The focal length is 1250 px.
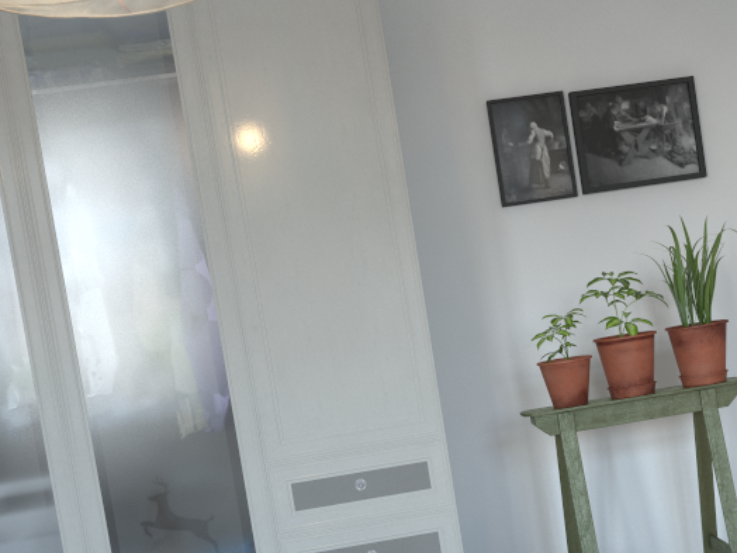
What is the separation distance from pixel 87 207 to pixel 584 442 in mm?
2907

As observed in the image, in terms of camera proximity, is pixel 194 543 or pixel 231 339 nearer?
pixel 231 339

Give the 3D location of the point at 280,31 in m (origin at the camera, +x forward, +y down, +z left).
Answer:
(3.31, -0.62, 0.22)

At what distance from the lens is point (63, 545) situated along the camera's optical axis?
325 centimetres

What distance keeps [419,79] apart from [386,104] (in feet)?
2.57

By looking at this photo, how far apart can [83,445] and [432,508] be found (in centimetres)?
91

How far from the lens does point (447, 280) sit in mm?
4039

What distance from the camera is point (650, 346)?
3524mm

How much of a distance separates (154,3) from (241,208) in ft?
4.85

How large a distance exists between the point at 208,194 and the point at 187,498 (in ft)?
9.03

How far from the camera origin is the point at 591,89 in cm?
403

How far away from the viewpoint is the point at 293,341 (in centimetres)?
328

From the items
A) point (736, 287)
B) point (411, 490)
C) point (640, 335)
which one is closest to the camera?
point (411, 490)

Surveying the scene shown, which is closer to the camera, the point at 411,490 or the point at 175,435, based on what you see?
the point at 411,490

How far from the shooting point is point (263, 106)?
3301mm

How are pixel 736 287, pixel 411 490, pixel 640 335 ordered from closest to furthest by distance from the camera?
pixel 411 490 < pixel 640 335 < pixel 736 287

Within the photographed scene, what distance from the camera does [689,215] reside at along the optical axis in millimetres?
4062

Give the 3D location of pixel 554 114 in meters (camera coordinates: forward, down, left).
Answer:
(4.05, -0.52, -0.60)

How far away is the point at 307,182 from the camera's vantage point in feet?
10.8

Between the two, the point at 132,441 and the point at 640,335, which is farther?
the point at 132,441

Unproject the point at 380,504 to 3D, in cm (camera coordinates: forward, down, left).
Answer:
(327, 60, -3)

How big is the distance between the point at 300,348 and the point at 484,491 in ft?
3.45

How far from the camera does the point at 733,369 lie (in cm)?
405
